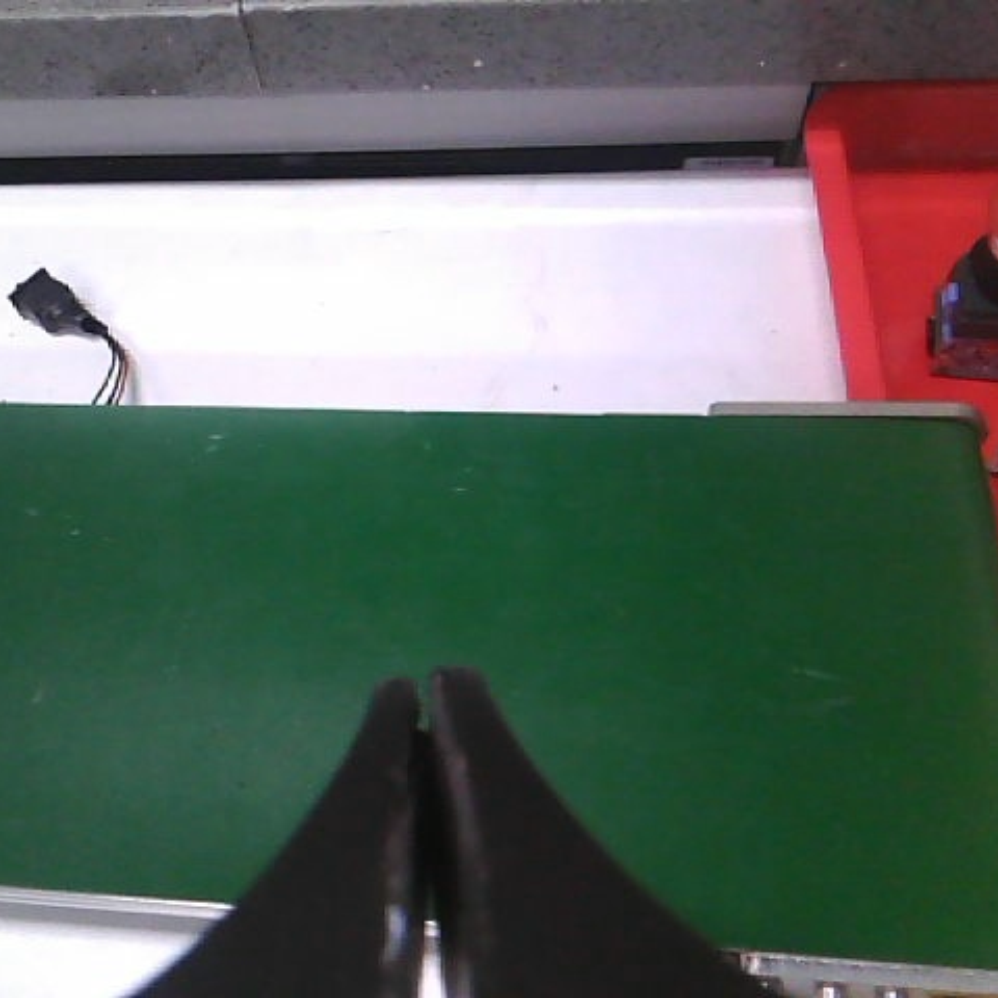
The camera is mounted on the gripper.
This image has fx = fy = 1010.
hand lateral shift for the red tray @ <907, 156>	200 millimetres right
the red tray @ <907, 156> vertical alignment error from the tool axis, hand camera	46 millimetres up
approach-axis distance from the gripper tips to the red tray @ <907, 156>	338 millimetres
